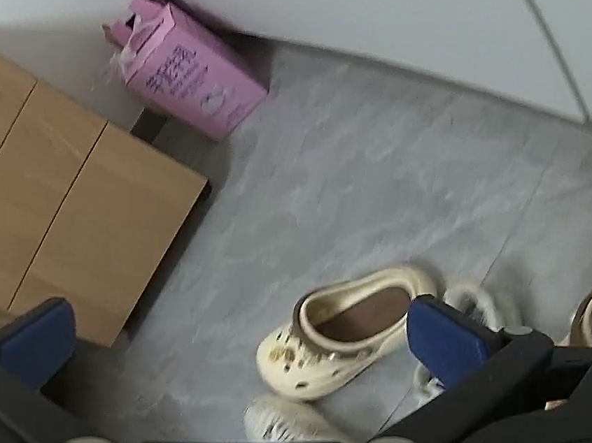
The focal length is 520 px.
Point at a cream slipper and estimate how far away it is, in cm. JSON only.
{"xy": [343, 326], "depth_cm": 60.7}
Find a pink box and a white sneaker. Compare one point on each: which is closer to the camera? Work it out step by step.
Pink box: at (176, 65), depth ≈ 93.8 cm
White sneaker: at (273, 418), depth ≈ 62.8 cm
Comparison: 62.8 < 93.8
Closer: white sneaker
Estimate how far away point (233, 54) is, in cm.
99.3
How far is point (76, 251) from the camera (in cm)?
87.5
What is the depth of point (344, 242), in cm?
74.2
